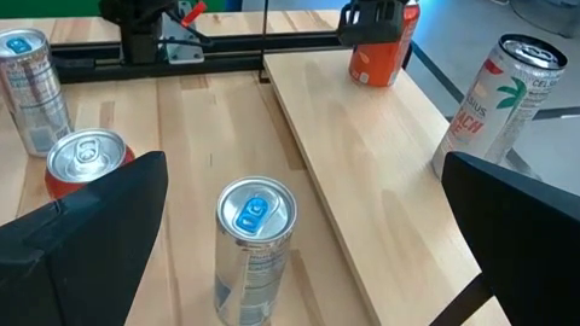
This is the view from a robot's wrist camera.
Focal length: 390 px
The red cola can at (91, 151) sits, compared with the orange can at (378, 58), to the left in the photo.
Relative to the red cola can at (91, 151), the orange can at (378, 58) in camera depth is farther.
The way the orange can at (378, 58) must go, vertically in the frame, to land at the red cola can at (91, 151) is down.
